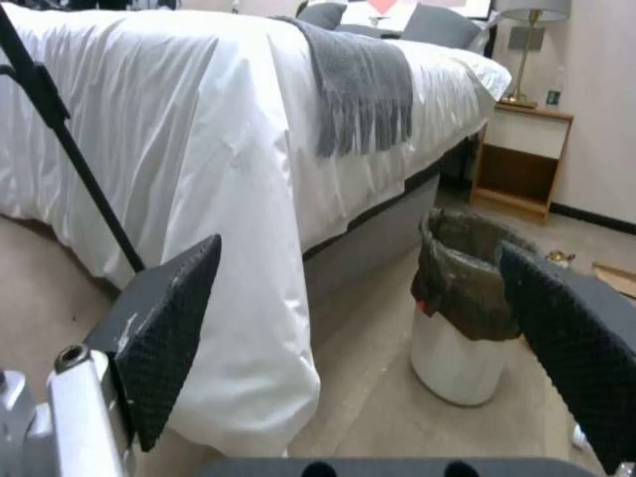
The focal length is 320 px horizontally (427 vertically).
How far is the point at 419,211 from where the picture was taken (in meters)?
1.31

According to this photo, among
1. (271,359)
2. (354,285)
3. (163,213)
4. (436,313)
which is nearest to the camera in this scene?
(271,359)

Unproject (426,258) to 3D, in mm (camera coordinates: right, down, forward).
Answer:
(225, 26, 659)

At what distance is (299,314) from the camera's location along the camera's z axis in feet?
1.35

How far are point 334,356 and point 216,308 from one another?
392 mm

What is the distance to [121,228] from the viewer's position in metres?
0.55

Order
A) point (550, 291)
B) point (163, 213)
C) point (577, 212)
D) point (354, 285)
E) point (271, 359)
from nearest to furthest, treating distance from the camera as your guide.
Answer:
point (550, 291), point (271, 359), point (163, 213), point (354, 285), point (577, 212)

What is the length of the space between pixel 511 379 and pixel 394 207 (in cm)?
53.2

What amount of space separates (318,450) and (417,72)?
2.545 feet

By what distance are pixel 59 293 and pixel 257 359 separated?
731mm

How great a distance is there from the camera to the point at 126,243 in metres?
0.56

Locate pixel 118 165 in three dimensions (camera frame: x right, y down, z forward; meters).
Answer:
(-0.370, -0.106, 0.600)

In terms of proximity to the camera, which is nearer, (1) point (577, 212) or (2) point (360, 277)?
(2) point (360, 277)

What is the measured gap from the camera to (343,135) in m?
0.61

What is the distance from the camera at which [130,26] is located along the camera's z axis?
567mm

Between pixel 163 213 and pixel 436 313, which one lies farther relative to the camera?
pixel 436 313

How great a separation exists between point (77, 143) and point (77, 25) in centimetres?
18.7

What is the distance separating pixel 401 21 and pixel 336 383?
5.871 feet

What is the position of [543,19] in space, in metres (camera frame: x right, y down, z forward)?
(1.188, -0.870, 1.671)

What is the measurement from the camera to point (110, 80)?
59.1cm

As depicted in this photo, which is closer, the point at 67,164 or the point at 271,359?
the point at 271,359

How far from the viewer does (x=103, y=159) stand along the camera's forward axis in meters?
0.63

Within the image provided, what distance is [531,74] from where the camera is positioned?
1.77m
